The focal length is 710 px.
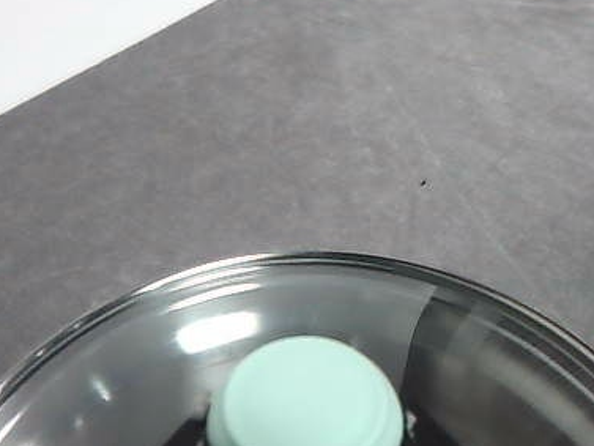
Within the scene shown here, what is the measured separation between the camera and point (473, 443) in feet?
0.50

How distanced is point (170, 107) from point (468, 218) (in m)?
0.23

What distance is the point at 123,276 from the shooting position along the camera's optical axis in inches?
15.49

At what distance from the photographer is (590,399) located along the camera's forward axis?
0.15 meters

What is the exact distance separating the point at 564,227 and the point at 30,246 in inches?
12.16

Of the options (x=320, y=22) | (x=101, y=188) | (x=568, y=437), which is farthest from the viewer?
(x=320, y=22)

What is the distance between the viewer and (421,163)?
0.47 m

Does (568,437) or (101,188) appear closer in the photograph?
(568,437)

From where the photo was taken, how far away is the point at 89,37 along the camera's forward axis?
561 millimetres

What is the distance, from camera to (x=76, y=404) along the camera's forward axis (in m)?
0.16

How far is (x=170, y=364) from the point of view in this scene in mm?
166

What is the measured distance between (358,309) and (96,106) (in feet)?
1.32

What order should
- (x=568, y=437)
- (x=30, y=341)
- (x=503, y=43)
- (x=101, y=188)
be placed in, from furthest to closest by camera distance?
(x=503, y=43) → (x=101, y=188) → (x=30, y=341) → (x=568, y=437)

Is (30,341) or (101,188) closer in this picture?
(30,341)

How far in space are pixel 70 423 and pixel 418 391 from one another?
0.08 m

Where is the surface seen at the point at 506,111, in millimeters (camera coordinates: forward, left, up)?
(511, -149, 79)

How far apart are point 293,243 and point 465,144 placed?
0.15 metres

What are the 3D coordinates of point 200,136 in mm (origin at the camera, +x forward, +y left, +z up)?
(496, 66, 60)

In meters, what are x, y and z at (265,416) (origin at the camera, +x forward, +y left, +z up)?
(0.102, 0.005, -0.028)

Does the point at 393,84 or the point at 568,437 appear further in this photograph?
the point at 393,84

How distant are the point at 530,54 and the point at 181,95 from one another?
10.77 inches

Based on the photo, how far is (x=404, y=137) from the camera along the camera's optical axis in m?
0.49

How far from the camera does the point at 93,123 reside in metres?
0.51
